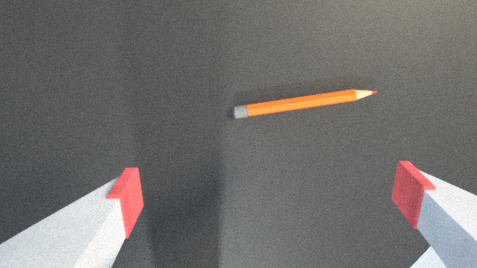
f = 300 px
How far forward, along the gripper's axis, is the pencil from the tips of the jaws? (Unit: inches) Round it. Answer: 3 inches.
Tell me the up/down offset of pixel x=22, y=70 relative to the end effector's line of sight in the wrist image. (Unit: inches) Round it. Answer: Up 1 inch.
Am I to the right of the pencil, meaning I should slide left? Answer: No.
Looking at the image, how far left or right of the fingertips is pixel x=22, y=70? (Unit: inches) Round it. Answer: Left 6 inches.
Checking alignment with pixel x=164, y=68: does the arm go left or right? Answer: Left.
